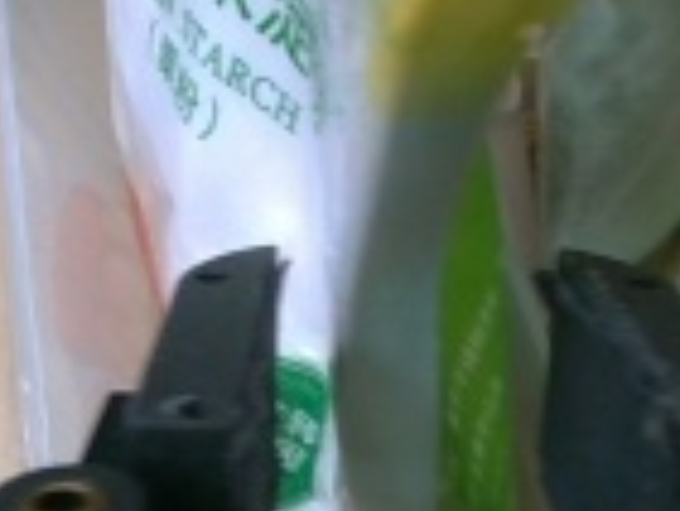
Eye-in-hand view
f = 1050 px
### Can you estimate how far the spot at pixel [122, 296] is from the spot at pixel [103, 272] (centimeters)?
Roughly 0.7 cm.

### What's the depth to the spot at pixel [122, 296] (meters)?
Roughly 0.185 m.

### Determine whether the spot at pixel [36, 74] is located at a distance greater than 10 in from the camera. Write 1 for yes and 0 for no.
0

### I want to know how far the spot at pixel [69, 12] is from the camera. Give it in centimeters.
Roughly 19.8 cm.

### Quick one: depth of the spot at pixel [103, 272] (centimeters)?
Roughly 18.1 cm.

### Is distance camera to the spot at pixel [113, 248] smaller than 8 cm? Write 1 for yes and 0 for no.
0

